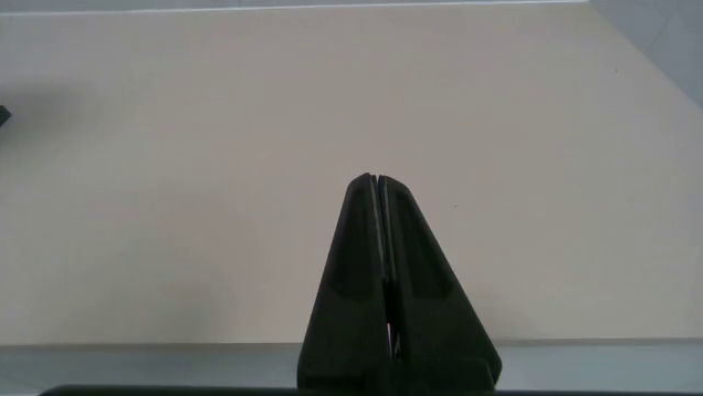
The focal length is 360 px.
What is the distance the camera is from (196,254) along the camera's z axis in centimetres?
32.2

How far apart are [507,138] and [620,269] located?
17.2 cm

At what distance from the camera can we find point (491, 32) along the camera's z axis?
56.7 cm

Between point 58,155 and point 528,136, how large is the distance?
53.1cm

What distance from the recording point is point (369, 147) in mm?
407

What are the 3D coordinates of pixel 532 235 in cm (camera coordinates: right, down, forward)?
(16.5, 3.4, 33.3)

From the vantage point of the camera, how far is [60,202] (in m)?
0.360

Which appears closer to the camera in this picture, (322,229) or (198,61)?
(322,229)

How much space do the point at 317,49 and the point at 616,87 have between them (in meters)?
0.409

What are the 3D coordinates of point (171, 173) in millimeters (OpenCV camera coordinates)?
(-191, -26, 384)

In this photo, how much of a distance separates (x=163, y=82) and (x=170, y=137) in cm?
12.7

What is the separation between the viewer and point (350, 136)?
16.48 inches

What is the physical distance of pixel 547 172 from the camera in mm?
381

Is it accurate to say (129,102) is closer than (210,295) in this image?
No

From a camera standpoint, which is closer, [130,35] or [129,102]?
[129,102]

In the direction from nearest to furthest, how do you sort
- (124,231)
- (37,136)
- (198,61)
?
(124,231), (37,136), (198,61)

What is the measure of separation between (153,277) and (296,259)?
0.122 metres

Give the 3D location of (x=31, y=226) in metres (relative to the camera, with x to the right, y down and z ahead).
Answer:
(-0.303, 0.027, 0.341)

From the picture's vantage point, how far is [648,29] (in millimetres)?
587

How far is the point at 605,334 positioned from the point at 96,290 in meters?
0.407

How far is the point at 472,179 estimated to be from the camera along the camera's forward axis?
0.375 metres

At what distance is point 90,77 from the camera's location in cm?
50.6

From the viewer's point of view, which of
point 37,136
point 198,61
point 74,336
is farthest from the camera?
point 198,61
